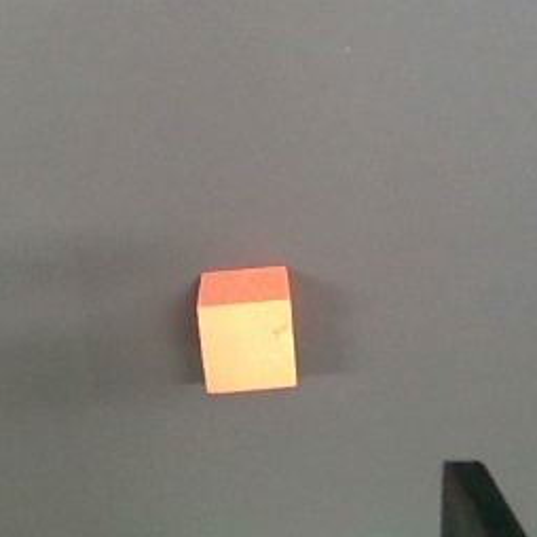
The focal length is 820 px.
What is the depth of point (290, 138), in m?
0.544
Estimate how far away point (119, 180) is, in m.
0.553
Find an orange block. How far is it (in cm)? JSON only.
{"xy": [246, 330], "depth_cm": 52.7}
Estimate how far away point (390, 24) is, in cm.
52.3
